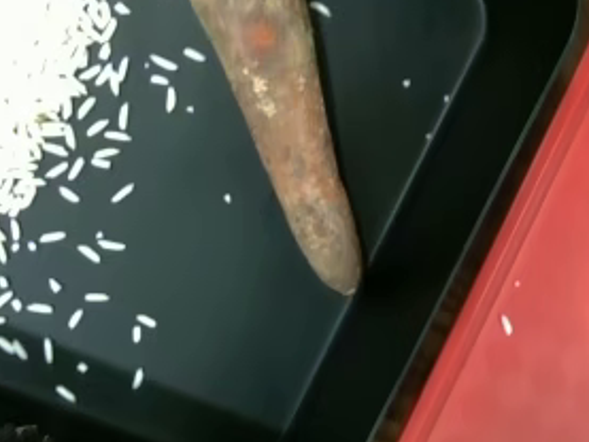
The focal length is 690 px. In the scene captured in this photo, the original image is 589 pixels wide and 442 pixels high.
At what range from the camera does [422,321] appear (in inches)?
6.98

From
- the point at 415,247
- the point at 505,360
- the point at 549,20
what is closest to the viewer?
the point at 549,20

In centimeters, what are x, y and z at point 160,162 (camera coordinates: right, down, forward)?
(-3.6, -1.6, 20.0)

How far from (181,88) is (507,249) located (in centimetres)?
10.8

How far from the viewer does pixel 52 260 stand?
20.2 centimetres

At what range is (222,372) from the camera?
0.692 feet

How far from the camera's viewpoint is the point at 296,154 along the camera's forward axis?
0.184 metres

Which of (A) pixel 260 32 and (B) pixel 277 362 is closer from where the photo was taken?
(A) pixel 260 32

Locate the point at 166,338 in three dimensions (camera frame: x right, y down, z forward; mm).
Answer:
(-36, 34, 208)

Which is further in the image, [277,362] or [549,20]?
[277,362]

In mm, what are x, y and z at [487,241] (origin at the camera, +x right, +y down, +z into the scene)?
(61, 6, 213)

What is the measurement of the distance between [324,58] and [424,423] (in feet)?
0.385

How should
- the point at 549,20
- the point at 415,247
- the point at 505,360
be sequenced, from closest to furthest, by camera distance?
the point at 549,20 → the point at 415,247 → the point at 505,360

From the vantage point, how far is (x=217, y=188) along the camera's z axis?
202mm

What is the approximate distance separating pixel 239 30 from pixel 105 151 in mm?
53

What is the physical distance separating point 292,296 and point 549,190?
87 mm

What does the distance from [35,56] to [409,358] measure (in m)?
0.126

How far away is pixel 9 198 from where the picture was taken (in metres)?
0.198

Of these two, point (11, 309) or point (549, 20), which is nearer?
point (549, 20)

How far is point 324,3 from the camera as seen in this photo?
198 mm

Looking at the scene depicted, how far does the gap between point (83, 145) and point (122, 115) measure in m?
0.013

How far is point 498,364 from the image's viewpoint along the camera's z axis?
0.218 m

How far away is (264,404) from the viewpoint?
0.214 metres
